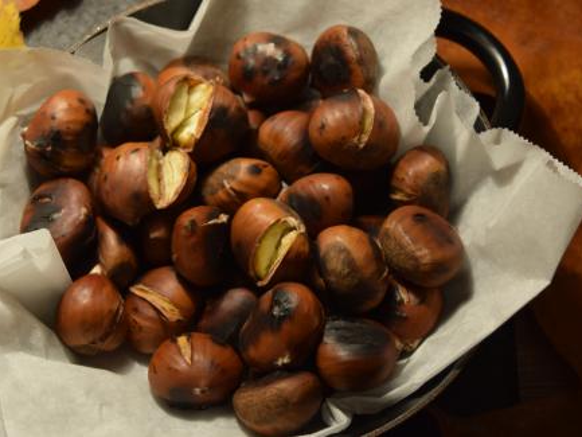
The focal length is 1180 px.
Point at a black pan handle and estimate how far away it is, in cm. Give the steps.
Location: (492, 62)
Edges: (445, 8), (520, 120)
Size in pixels = √((520 - 445)² + (120 - 8)²) = 135 px
Physical size ≈ 4.6 cm
Distance = focal length · physical size / size in pixels = 1180 · 4.6 / 135 = 40.2 cm
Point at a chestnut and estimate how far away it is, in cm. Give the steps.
Location: (194, 371)
Edges: (147, 374), (243, 369)
Size in pixels = √((243 - 147)² + (374 - 369)²) = 96 px
Physical size ≈ 3.1 cm
Distance = focal length · physical size / size in pixels = 1180 · 3.1 / 96 = 38.1 cm
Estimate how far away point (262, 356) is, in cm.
36.9
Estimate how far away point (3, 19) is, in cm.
46.1
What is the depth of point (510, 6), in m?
0.472
